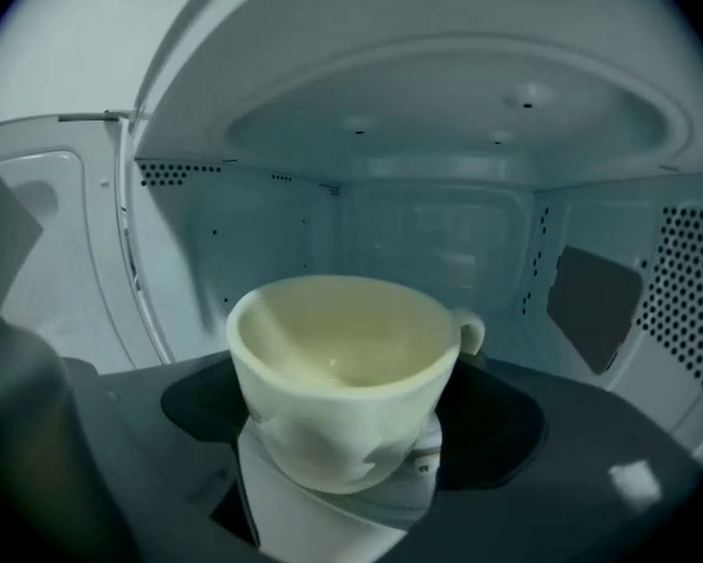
viewer distance to point (318,310): 10 cm
distance from camera to point (348,318): 10 cm
point (342,328) depth (from camera): 10 cm
